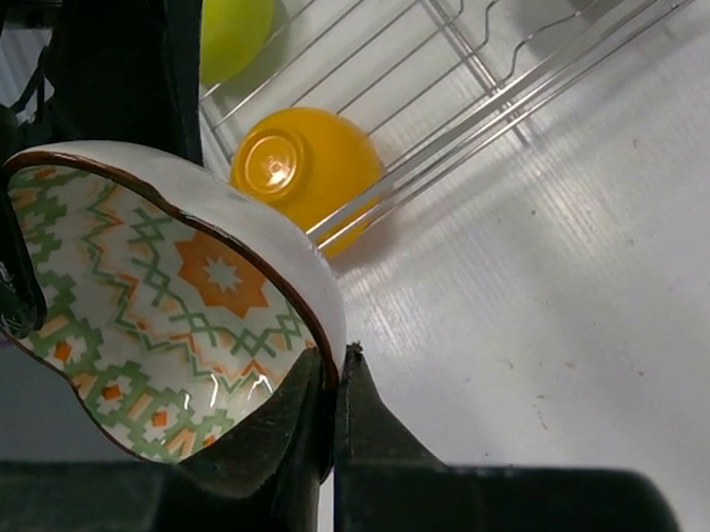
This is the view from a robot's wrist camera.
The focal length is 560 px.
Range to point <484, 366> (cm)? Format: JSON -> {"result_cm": 38.0}
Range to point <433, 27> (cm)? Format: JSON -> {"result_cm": 42.2}
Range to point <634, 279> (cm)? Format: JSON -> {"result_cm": 35.2}
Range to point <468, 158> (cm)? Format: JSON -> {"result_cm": 40.2}
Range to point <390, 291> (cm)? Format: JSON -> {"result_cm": 41.2}
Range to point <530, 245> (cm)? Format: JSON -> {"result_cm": 37.9}
